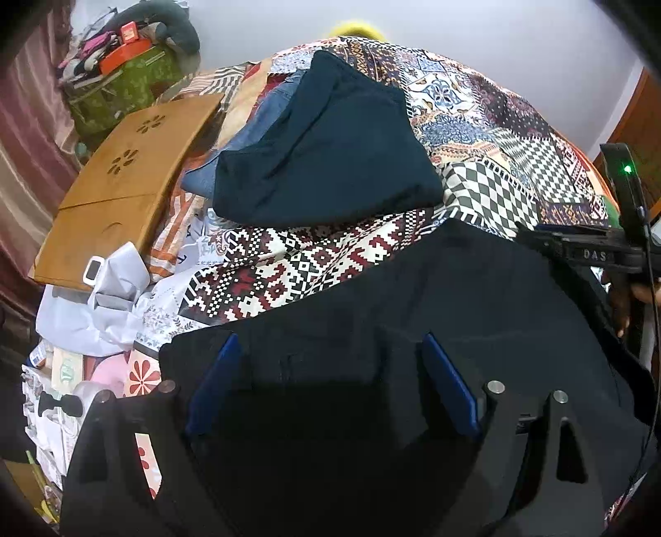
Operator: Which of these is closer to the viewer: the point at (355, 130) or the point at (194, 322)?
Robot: the point at (194, 322)
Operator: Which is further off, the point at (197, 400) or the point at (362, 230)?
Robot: the point at (362, 230)
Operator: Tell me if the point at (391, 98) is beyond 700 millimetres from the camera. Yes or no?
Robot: no
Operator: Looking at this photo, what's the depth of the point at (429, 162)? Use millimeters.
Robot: 263 millimetres
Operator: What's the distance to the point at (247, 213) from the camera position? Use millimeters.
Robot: 250 millimetres
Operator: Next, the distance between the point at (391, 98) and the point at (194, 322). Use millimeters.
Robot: 429 millimetres
